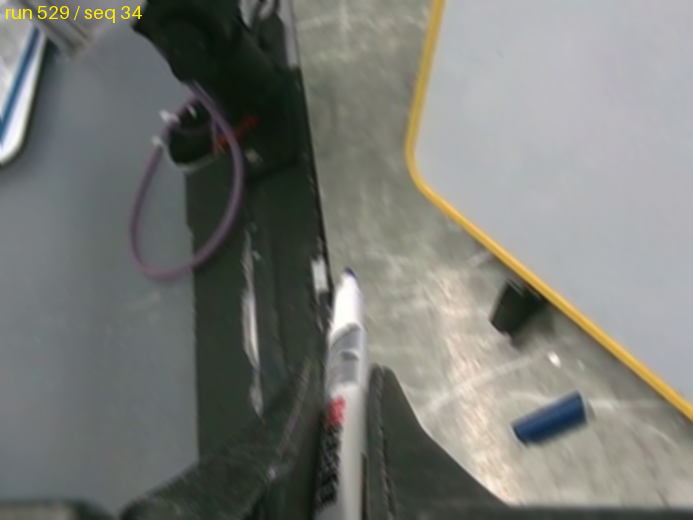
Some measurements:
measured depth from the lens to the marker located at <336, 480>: 118 mm
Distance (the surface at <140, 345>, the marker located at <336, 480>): 476 mm
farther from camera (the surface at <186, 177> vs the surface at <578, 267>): the surface at <186, 177>
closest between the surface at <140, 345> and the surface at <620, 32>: the surface at <620, 32>
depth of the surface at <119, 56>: 813 mm
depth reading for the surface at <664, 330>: 328 mm
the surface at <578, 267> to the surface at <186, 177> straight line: 396 mm
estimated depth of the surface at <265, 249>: 548 mm
